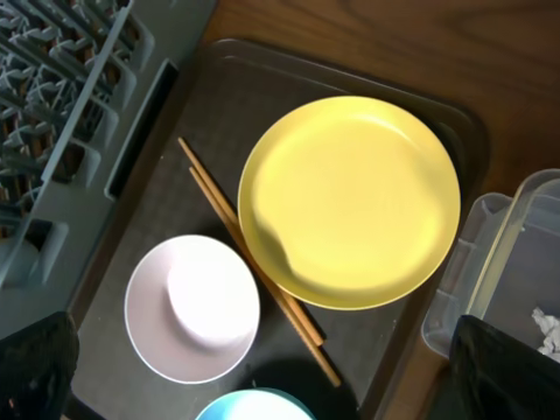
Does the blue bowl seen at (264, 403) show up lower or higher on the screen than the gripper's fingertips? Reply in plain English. In the photo, the blue bowl seen at (264, 403) appears lower than the gripper's fingertips.
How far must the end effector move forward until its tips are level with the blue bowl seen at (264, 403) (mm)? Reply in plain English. For the fingertips to be even with the blue bowl seen at (264, 403), the arm must advance 148 millimeters.
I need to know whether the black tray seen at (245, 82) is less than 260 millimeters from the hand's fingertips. no
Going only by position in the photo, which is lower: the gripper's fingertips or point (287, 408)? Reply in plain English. In the photo, point (287, 408) appears lower than the gripper's fingertips.
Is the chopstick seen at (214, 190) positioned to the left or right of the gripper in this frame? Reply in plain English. With the gripper as reference, the chopstick seen at (214, 190) sits to the left.
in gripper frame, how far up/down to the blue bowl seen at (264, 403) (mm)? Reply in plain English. The gripper's vertical error to the blue bowl seen at (264, 403), expressed in its own frame, is 208 millimeters down.
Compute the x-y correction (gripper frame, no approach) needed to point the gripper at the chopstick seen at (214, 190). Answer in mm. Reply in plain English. The alignment correction needed for the chopstick seen at (214, 190) in the gripper's own frame is 46 millimeters left and 68 millimeters down.
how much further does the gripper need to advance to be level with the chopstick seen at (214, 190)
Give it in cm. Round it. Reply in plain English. Counting only the direction the gripper points, the chopstick seen at (214, 190) is ahead of the jaw tips by 28 centimeters.
